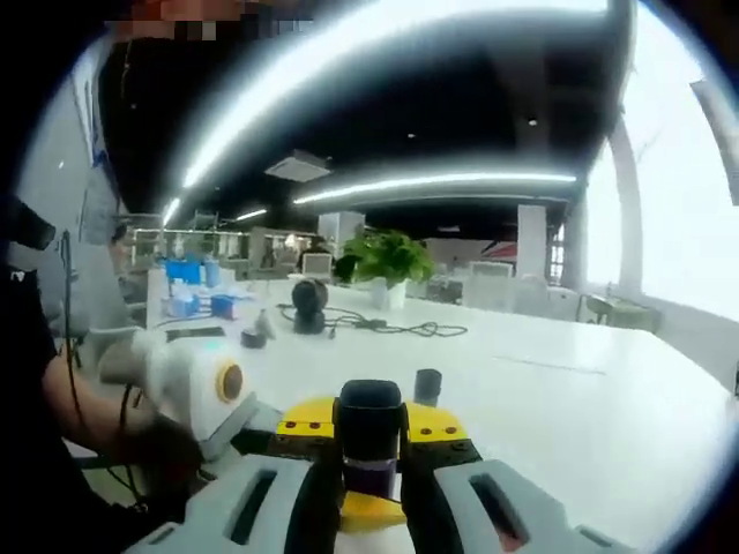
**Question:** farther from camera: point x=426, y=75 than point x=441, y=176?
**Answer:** no

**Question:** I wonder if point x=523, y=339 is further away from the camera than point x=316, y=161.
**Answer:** no

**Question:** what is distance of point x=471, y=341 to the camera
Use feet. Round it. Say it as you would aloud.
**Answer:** two feet

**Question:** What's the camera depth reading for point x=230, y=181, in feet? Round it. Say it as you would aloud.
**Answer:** twelve feet

